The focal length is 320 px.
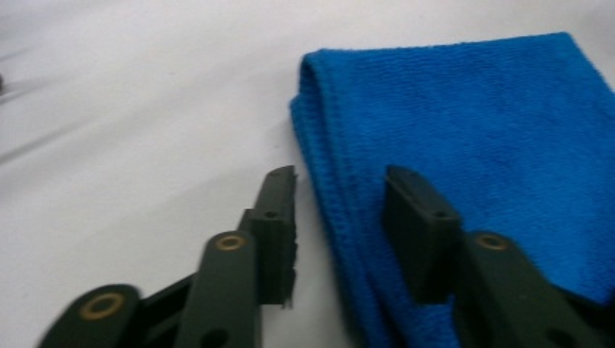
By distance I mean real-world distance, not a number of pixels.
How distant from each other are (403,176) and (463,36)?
0.118m

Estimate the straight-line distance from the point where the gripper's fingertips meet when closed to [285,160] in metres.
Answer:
0.025

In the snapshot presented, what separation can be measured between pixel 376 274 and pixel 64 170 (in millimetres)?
110

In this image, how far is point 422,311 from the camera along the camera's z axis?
0.086 m

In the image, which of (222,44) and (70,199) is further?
(222,44)

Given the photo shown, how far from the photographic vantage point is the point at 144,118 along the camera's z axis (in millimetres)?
121

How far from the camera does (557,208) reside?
0.116 metres

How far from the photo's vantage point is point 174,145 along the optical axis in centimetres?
11.8

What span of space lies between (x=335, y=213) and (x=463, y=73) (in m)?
0.081

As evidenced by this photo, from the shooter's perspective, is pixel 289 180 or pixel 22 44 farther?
pixel 22 44

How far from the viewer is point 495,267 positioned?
61mm

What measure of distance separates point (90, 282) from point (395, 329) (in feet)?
0.308

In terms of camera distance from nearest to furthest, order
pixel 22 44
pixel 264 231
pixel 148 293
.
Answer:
pixel 264 231 → pixel 148 293 → pixel 22 44

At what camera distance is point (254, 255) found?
6.3 cm

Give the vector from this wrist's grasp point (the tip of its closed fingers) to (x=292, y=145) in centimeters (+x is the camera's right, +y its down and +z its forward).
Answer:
(-1.6, -1.9, 1.3)

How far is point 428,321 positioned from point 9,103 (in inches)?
6.25

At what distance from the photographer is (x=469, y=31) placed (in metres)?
0.168

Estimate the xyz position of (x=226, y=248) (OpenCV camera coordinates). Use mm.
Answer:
(-17, 15, 65)

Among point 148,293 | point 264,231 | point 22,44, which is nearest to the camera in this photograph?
point 264,231

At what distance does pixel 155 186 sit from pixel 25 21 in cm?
9.1

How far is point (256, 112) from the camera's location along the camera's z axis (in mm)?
129

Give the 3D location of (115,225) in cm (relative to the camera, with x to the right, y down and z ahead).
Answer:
(-6.5, 1.7, 10.5)

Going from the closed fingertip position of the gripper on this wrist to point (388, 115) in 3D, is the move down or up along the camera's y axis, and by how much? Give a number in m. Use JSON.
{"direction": "up", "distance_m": 0.028}

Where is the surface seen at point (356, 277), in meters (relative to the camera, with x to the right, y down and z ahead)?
(0.014, 0.029, 0.090)

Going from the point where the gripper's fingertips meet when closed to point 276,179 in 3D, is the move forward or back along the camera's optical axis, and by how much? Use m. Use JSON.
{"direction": "back", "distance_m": 0.024}

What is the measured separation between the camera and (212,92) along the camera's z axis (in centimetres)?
12.9

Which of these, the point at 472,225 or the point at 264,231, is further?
the point at 472,225
